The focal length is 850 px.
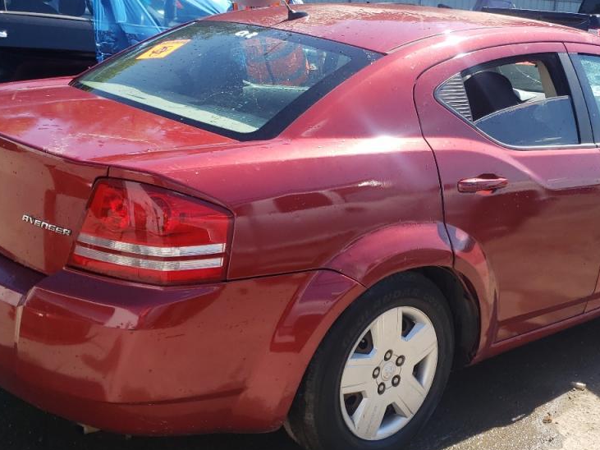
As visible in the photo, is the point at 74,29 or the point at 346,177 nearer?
the point at 346,177

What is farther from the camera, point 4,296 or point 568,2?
point 568,2

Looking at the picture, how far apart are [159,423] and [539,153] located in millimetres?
1848

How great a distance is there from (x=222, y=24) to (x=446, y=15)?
1.01 metres

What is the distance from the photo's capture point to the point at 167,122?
9.86ft

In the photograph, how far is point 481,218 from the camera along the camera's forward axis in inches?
125

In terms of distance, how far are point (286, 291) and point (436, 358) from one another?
2.83 feet

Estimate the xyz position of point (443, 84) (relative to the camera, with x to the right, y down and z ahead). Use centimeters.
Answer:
(55, -53, 321)

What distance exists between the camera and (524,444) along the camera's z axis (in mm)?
3373

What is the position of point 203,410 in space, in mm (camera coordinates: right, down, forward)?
(-295, 572, 2683)

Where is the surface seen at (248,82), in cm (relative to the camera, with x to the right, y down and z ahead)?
(-19, -53, 323)

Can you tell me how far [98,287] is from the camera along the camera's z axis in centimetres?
256

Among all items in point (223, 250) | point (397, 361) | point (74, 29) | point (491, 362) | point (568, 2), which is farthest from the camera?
point (568, 2)

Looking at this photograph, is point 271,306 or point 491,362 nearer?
point 271,306

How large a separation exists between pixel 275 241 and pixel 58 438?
128cm

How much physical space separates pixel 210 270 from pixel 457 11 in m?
2.17

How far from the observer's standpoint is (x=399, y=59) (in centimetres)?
315

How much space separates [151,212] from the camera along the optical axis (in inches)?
99.0

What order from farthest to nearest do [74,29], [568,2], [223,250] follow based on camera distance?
[568,2], [74,29], [223,250]

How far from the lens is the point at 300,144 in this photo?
110 inches

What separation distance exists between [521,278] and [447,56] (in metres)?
0.95

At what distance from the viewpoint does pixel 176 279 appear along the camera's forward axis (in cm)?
252

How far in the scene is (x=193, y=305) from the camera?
251cm
